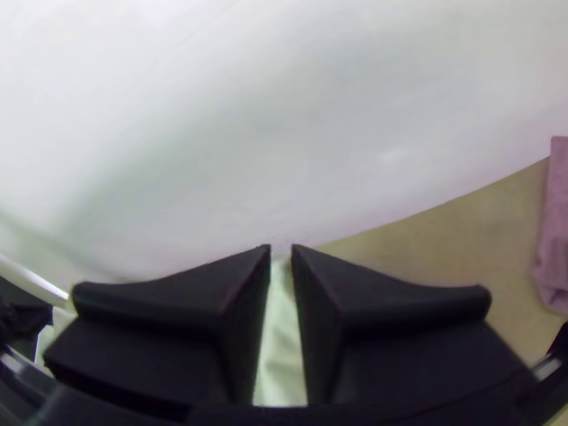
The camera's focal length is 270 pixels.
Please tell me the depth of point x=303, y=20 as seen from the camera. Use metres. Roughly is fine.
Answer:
~0.16 metres
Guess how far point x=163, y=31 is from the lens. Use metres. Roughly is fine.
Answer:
~0.15 metres
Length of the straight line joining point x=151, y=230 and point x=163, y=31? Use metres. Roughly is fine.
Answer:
~0.30 metres
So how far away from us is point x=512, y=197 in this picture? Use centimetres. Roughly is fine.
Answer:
~16 centimetres
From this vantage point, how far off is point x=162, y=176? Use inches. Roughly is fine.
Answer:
~11 inches
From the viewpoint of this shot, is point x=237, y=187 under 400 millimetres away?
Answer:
yes
